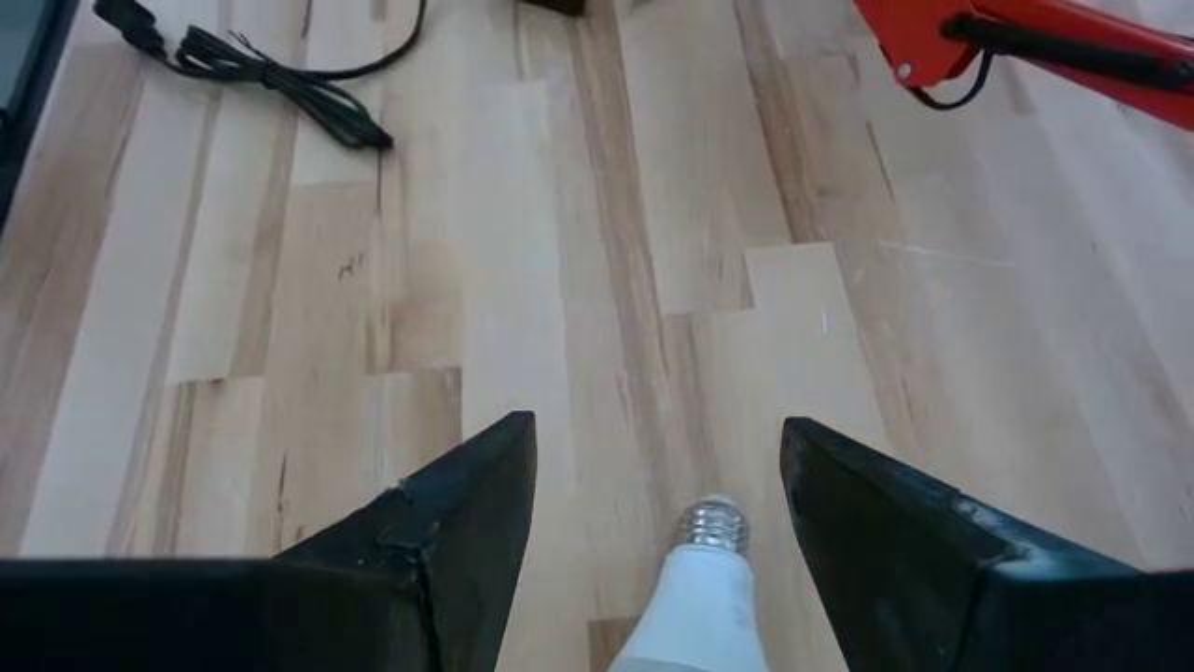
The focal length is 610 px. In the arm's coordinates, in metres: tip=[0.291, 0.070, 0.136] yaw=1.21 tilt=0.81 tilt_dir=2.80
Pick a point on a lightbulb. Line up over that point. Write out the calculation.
Lightbulb: pixel (689, 596)
Where the gripper would land: (645, 549)
Error right in the picture ≈ 0.014 m
Error up in the picture ≈ -0.019 m
Picture right, in the arm's axes = (cos(yaw), sin(yaw)) = (cos(1.21), sin(1.21)) = (0.353, 0.936)
Picture up, in the arm's axes = (-sin(yaw), cos(yaw)) = (-0.936, 0.353)
Move = error right × picture right + error up × picture up = 0.014 × (0.353, 0.936) + (-0.019) × (-0.936, 0.353) = (0.023, 0.006) m
New position = tip + move = (0.291, 0.070) + (0.023, 0.006) = (0.314, 0.076) m
Length of the move = √(0.023² + 0.006²) = 0.024 m
Lined up before the move (within 0.02 m)? 0.024 ≥ 0.02, so no
